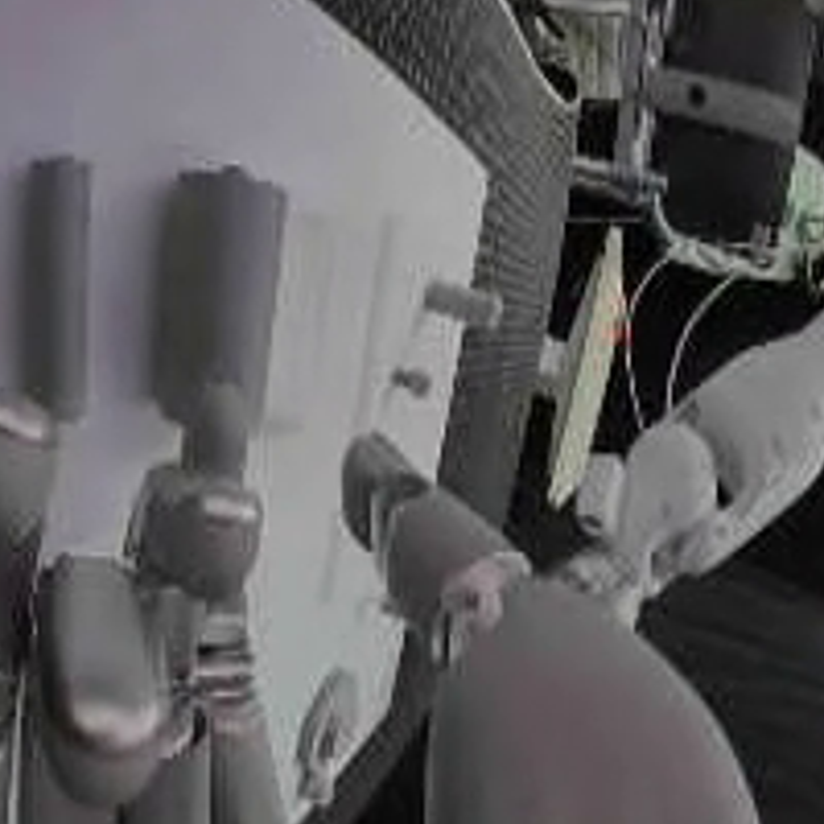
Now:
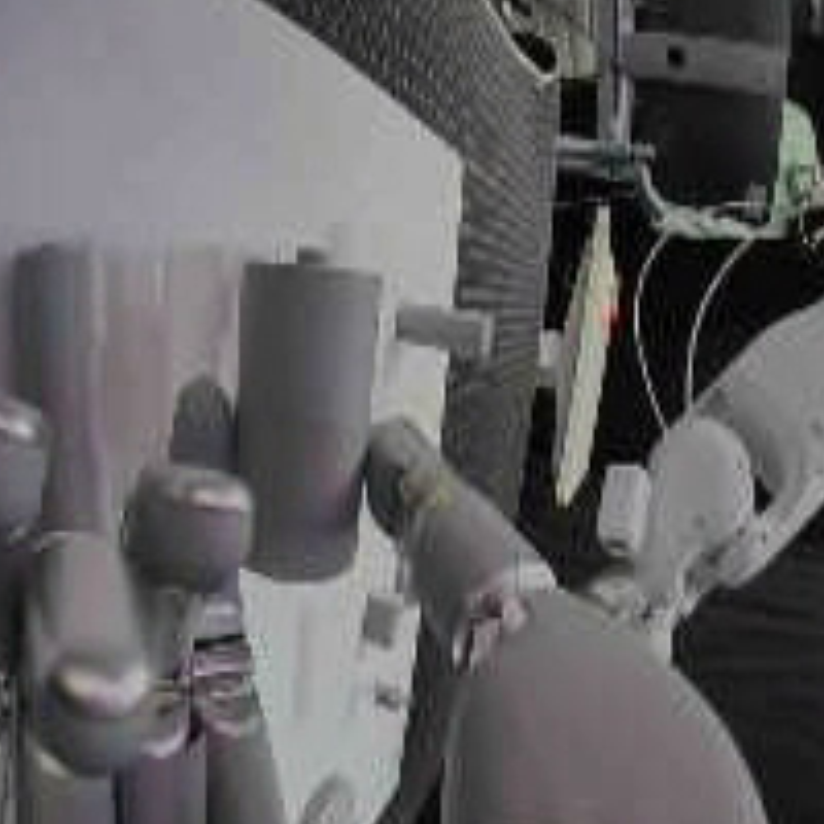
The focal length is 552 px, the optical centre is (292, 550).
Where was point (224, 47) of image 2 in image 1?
[323, 70]
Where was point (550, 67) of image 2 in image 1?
[570, 96]
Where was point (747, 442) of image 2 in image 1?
[713, 447]
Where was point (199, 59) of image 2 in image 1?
[307, 78]
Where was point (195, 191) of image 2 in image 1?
[297, 171]
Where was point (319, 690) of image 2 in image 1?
[338, 585]
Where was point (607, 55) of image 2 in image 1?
[631, 85]
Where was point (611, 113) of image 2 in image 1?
[630, 140]
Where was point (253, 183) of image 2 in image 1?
[333, 171]
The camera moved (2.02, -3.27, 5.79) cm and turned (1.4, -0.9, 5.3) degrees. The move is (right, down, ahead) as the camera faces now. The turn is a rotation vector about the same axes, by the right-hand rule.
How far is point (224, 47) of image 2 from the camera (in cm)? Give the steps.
Same point in image 1: (323, 70)
Lens distortion: too large to triangulate
Depth ~ 13.1 cm
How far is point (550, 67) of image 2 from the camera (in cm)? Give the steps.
Same point in image 1: (570, 96)
Lens distortion: too large to triangulate
Depth ~ 42.7 cm
